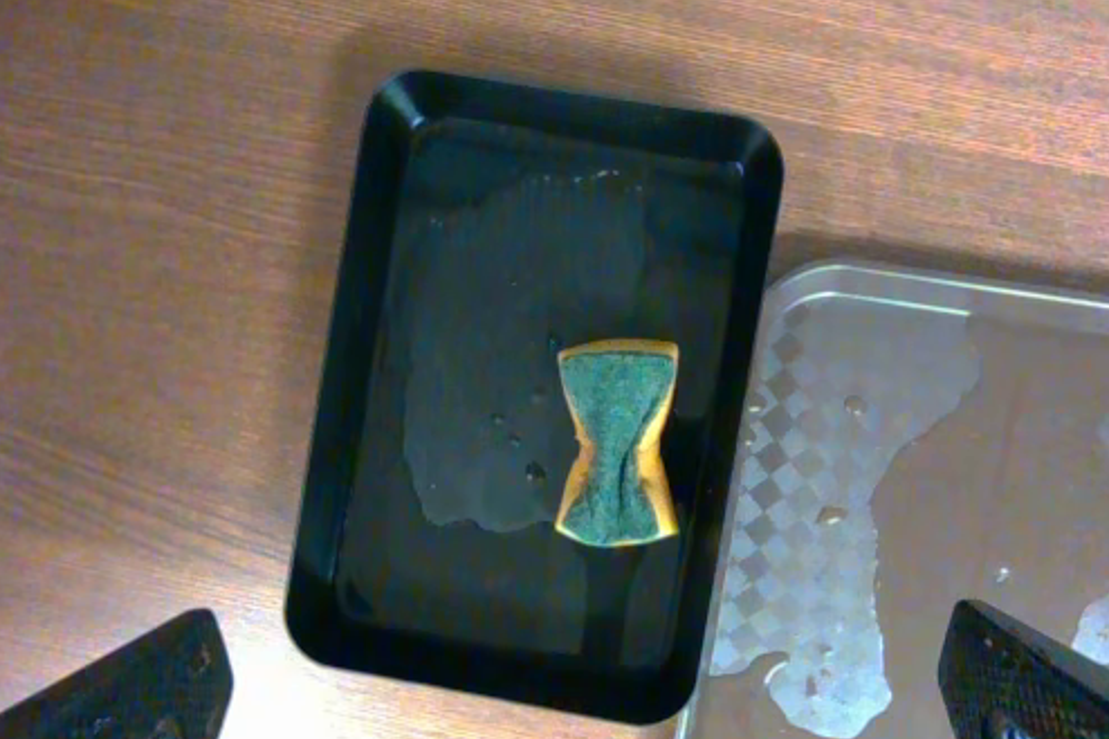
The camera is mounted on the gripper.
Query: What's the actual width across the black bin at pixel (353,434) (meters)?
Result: 0.192m wide.
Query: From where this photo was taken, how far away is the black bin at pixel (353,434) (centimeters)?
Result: 35.7cm.
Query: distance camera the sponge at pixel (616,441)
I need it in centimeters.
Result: 33.0cm or so.
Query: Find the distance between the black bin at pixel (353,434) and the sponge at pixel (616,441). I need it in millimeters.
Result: Looks like 131mm.
